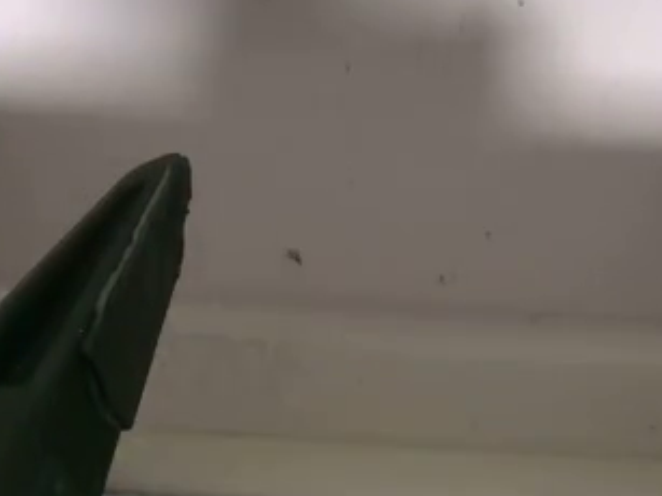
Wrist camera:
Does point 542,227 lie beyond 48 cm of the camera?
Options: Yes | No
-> No
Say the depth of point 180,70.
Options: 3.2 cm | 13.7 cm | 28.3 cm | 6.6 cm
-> 28.3 cm
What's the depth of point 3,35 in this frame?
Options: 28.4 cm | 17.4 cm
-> 28.4 cm
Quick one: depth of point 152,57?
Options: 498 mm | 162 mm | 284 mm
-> 284 mm
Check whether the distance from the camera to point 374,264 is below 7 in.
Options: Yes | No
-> No
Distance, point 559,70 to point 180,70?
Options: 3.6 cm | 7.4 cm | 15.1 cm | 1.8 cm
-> 15.1 cm
